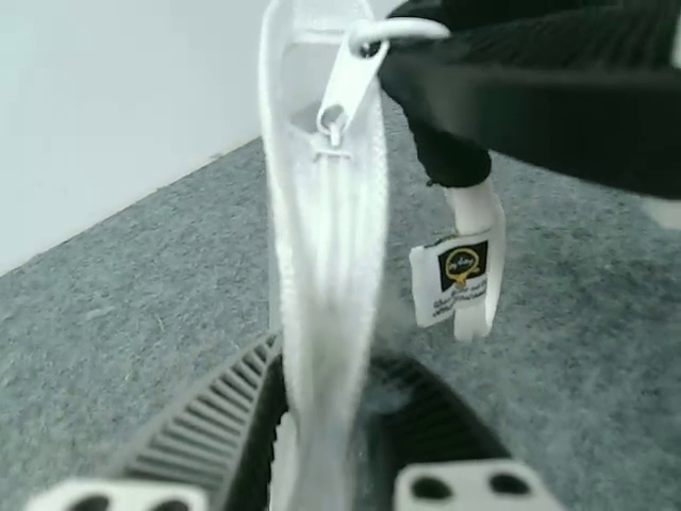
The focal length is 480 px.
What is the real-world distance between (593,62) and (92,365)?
32.8 cm

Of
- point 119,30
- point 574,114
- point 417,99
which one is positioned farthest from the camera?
point 119,30

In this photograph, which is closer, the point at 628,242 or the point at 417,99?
the point at 417,99

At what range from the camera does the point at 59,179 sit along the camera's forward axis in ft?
1.323

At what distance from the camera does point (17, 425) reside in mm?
297

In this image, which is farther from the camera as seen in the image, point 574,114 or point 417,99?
point 417,99

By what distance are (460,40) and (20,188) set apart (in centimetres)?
41.1

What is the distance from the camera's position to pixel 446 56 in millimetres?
90

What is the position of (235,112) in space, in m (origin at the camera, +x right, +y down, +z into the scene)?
(-0.099, -0.141, 0.458)

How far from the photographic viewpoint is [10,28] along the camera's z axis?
1.098ft

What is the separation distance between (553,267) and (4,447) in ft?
1.129

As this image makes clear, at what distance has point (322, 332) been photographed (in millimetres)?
111

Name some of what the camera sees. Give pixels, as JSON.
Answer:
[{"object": "slider", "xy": [332, 119]}, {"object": "pouch", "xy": [325, 277]}, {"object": "small printed label", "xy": [460, 279]}]

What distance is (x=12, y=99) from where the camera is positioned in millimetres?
358

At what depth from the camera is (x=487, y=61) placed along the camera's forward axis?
0.082 m

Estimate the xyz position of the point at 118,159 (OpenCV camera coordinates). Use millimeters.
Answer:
(-192, -88, 421)

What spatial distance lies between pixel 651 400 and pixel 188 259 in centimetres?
29.6

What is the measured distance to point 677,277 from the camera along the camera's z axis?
258mm
